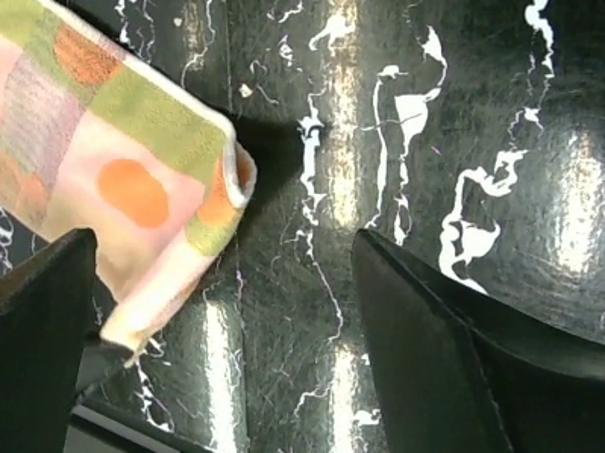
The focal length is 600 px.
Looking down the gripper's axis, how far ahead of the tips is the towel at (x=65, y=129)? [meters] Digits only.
0.156

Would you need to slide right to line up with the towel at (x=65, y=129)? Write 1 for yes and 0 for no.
0

